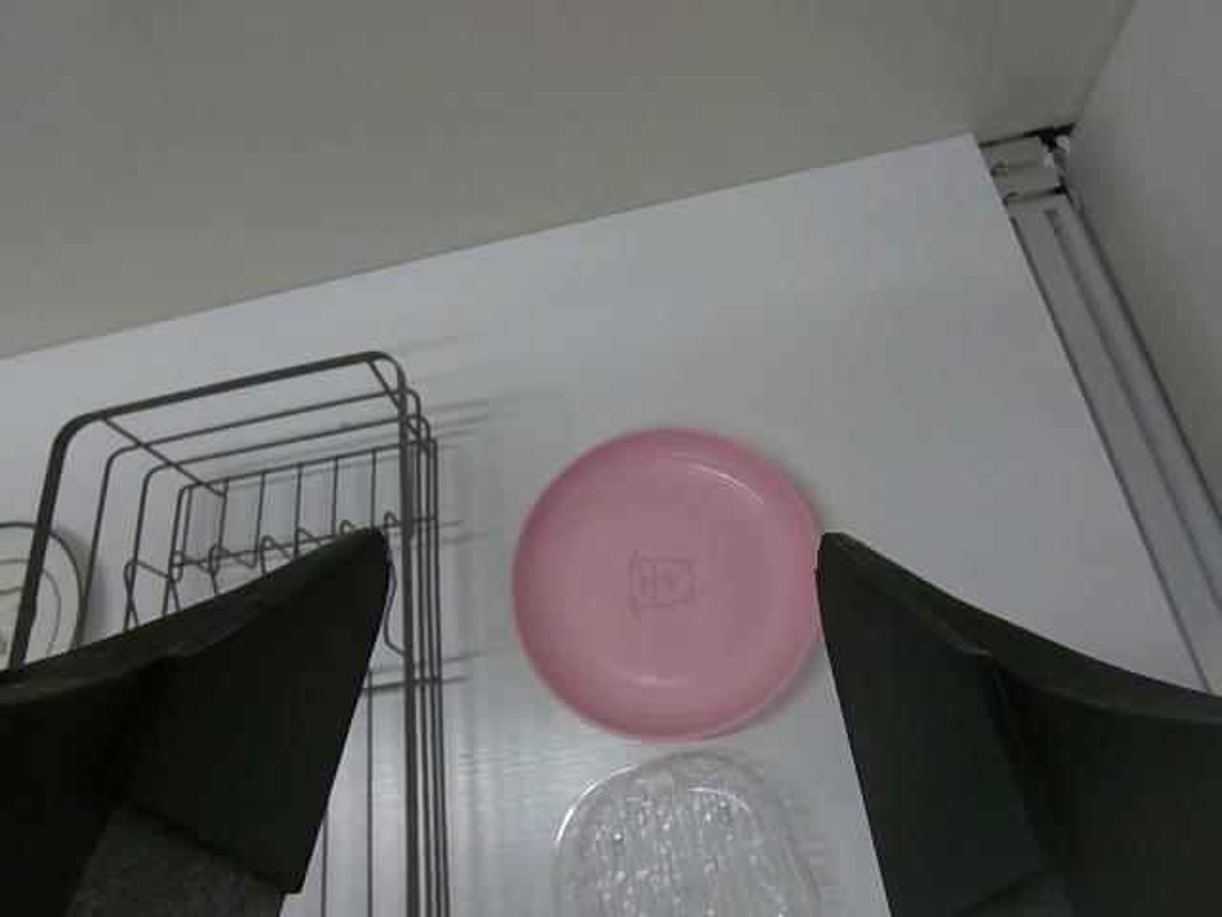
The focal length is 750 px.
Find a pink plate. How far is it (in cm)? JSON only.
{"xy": [669, 612], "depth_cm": 48.0}
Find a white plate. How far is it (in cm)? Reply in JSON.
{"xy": [52, 635], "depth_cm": 55.9}
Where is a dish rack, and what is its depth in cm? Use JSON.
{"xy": [180, 495], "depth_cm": 59.0}
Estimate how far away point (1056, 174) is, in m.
0.58
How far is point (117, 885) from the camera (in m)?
0.07
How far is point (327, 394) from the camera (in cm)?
60.1
